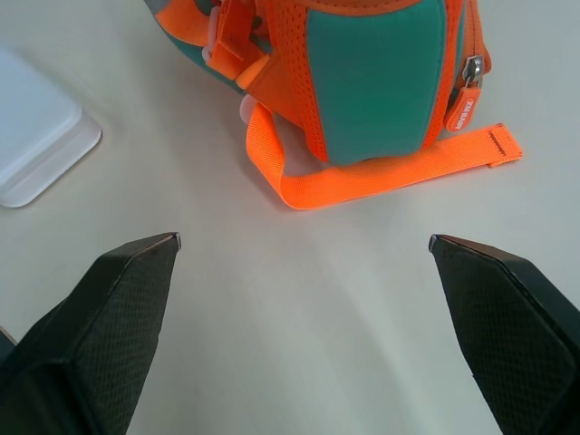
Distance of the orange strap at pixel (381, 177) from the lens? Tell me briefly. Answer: Estimated at 18 centimetres.
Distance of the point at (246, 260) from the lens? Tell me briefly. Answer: Estimated at 18 centimetres.
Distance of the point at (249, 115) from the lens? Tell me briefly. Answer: Estimated at 17 centimetres.
